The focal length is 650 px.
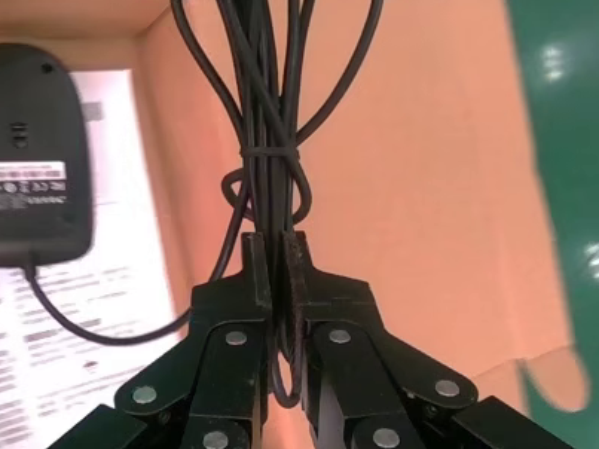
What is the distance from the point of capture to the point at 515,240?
44.8cm

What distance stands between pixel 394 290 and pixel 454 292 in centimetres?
5.1

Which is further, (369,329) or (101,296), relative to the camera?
(101,296)

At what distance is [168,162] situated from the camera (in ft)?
1.125

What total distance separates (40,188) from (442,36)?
0.275 meters

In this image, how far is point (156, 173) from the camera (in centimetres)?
34.7

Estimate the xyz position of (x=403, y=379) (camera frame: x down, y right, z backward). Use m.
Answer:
(0.025, 0.016, -0.105)

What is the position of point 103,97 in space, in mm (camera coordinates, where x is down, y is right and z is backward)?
(-67, -104, -335)

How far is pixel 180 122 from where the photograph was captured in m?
0.333

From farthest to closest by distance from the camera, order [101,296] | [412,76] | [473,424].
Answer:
[412,76] → [101,296] → [473,424]

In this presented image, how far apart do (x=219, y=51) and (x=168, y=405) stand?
245 millimetres

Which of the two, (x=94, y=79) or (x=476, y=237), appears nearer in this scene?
(x=94, y=79)

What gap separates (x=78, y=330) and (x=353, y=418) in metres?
0.240

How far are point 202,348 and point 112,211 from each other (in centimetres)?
22.9

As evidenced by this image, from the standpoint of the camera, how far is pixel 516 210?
1.486ft

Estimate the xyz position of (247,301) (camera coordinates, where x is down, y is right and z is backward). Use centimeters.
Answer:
(1.6, -1.1, -13.1)

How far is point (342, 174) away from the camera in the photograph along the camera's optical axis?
36.1 centimetres

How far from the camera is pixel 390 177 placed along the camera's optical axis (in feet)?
1.256

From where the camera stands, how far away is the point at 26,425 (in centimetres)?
28.2

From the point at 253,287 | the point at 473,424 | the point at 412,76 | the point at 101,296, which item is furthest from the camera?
the point at 412,76

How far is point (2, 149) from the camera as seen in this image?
0.891ft

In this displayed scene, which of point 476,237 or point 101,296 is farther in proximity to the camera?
point 476,237

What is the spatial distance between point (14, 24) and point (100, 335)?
6.09 inches
